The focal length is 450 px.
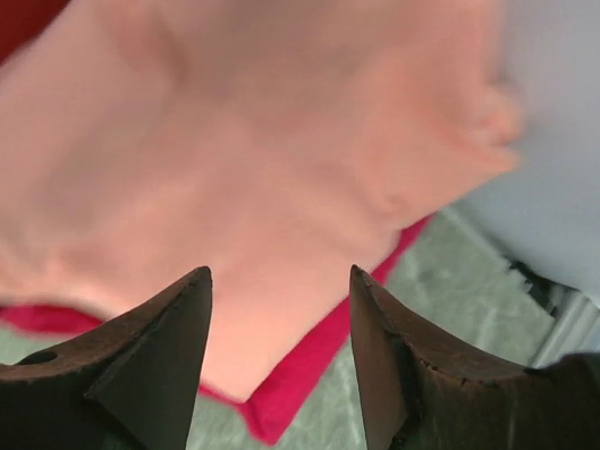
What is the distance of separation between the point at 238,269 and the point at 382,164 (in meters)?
0.094

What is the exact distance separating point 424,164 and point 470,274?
0.179 metres

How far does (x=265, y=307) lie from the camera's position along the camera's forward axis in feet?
0.792

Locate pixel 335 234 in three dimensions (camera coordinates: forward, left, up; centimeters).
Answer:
(24.2, -1.9, -0.5)

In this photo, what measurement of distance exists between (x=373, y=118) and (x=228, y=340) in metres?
0.139

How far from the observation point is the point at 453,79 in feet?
0.672

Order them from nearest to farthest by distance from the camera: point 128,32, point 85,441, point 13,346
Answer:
point 85,441, point 128,32, point 13,346

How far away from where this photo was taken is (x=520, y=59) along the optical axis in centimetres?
20.3

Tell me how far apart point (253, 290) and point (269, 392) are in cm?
7.3

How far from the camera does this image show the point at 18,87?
136mm

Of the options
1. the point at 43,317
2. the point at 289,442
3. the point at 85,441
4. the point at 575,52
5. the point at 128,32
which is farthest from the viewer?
the point at 289,442

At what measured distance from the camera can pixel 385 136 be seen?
0.231 m

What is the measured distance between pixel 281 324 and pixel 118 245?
97 mm

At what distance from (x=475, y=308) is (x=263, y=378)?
0.735ft

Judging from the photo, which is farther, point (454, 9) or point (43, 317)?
point (43, 317)

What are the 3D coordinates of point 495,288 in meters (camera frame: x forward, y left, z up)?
(0.400, -0.175, -0.057)

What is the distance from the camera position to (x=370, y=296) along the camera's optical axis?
116mm

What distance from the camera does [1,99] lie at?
134 mm

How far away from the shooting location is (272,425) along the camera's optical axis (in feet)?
0.895

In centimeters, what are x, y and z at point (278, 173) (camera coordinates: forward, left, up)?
(22.2, 1.1, 2.5)

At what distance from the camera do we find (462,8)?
18.5 cm

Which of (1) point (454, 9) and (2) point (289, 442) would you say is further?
(2) point (289, 442)

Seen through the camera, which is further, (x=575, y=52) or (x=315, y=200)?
(x=315, y=200)
